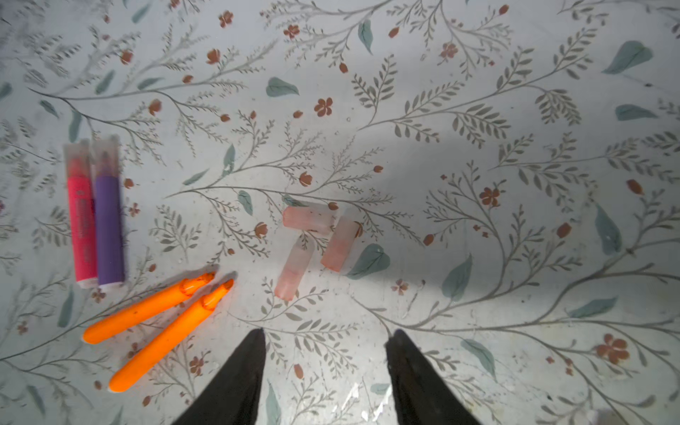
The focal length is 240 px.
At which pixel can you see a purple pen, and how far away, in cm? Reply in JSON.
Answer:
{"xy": [108, 221], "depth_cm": 21.3}

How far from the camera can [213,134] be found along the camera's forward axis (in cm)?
21.8

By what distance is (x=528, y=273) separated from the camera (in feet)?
0.511

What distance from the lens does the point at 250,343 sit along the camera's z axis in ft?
0.270

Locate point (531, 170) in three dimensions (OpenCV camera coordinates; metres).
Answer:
(0.142, -0.024, 0.165)

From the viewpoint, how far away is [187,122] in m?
0.226

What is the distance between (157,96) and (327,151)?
18.6 cm

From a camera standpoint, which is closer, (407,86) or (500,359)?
(500,359)

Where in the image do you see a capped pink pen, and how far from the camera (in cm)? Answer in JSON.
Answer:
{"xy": [81, 221], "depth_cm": 21.4}

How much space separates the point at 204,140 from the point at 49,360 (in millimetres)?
229

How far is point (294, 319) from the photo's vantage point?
179 millimetres

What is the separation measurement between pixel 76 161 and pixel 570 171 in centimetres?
40.7

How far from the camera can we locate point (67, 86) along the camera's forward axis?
0.867ft

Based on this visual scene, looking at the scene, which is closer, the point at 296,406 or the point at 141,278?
the point at 296,406

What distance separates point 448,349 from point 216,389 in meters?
0.150

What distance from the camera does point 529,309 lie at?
0.153 meters

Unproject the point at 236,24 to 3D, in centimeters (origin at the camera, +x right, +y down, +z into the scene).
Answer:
(-9.0, -16.9, 23.4)

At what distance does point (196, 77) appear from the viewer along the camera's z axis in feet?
0.764

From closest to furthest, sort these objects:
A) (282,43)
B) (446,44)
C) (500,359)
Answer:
(500,359)
(446,44)
(282,43)
